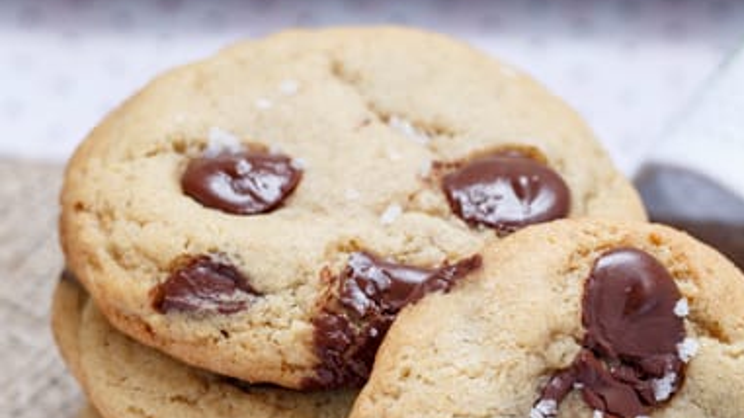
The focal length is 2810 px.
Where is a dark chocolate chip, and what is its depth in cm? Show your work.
Location: (372, 313)
Opposite edges: (309, 381), (475, 256)
Size in pixels = sqrt((475 - 309)**2 + (381 - 256)**2) = 208 px
True size ~ 2.9 cm
Depth = focal length * true size / size in pixels = 2810 * 2.9 / 208 = 39.2 cm
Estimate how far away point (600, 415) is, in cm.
39.2
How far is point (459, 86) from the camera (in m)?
0.433
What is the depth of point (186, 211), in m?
0.408
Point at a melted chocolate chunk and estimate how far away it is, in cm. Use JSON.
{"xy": [618, 350], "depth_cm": 39.4}
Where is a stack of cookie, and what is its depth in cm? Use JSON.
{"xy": [276, 305], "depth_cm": 39.8}
